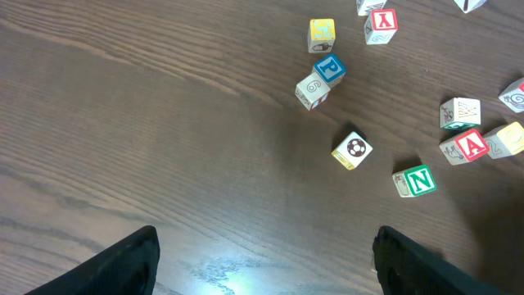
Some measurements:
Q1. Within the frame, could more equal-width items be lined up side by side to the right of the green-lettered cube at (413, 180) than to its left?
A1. no

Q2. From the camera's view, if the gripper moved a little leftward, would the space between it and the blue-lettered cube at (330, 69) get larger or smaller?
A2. larger

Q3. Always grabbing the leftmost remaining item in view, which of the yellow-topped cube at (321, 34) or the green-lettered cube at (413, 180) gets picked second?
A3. the green-lettered cube

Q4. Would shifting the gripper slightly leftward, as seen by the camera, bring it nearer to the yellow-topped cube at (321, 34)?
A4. no

